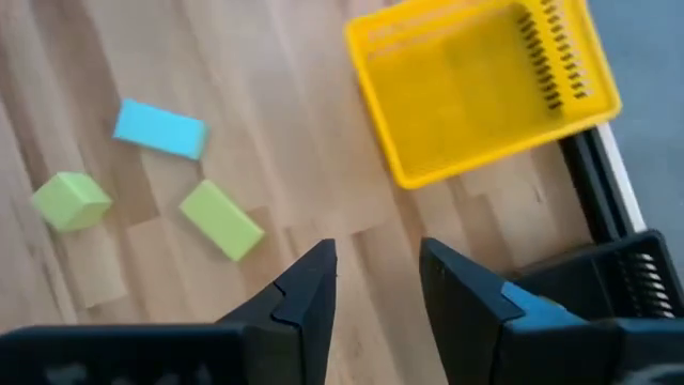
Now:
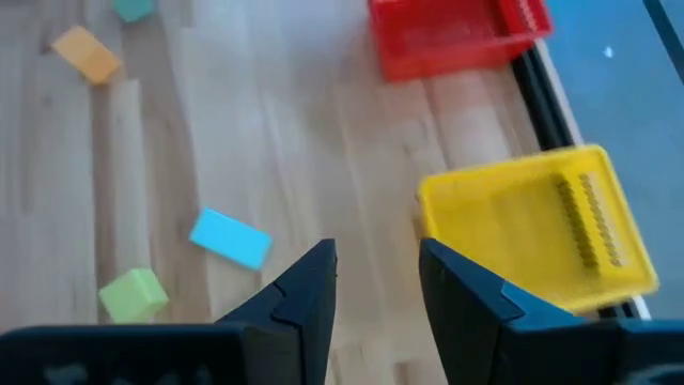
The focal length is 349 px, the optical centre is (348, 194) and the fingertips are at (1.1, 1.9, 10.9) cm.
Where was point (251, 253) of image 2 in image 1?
[187, 143]
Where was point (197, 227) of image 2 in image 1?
[121, 121]
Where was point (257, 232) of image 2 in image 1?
[188, 120]
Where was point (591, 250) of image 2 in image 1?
[555, 89]
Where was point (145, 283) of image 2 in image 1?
[77, 185]
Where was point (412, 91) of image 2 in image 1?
out of view
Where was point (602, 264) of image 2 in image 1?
[566, 101]
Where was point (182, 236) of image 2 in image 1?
[108, 134]
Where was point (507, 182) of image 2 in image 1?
[457, 21]
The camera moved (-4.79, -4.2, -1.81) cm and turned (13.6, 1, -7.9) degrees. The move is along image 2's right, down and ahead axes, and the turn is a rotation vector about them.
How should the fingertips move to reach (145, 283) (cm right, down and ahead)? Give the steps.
Match in image 1: (77, 185)
Lens distortion: small
Corrected for the turn = (77, 185) rotated by (-13.6, -1, 7.9) degrees = (63, 230)
Disparity in x = 63 - 145 = -82 px
Pixels from centre = 63 - 348 = -285 px
Depth = (focal length * move right - pixels from centre * move ahead) / disparity = (349 * (-4.79) - (-285) * (-1.81)) / (-82) = (-1671.71 - 515.85) / (-82) = -2187.56 / (-82) = 26.7 cm
Right of the camera ~ -15.7 cm
Down from the camera ~ 7.0 cm
From the fingertips = (right, down, depth) - fingertips = (-15.7, 7.0, 26.7) - (1.1, 1.9, 10.9) = (-16.8, 5.1, 15.8) cm
Would closing now pinch that exact spot? no
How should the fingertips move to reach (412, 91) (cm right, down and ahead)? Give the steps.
Match in image 1: out of view, so can't triangulate
Depth ~ 33.9 cm
Right of the camera = (x - centre x) * depth / focal length = (412 - 348) * 33.9 / 349 = 6.2 cm
Down from the camera = (y - centre y) * depth / focal length = (91 - 194) * 33.9 / 349 = -10.0 cm
From the fingertips = (right, down, depth) - fingertips = (6.2, -10.0, 33.9) - (1.1, 1.9, 10.9) = (5.1, -11.9, 23.0) cm
Would closing now pinch that exact spot? no
